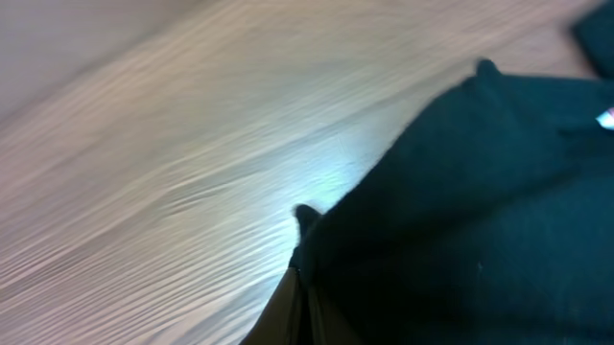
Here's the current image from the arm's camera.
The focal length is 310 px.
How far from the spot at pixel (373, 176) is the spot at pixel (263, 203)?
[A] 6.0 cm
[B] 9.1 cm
[B] 9.1 cm

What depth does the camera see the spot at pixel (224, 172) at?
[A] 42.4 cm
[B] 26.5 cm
[B] 26.5 cm

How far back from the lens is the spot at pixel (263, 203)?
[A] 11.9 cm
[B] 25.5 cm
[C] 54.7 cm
[B] 25.5 cm

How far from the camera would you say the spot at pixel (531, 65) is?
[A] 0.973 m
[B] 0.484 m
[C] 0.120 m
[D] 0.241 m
[D] 0.241 m

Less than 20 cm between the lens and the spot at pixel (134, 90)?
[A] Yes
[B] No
[B] No

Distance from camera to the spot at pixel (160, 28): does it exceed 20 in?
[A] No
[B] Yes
[A] No

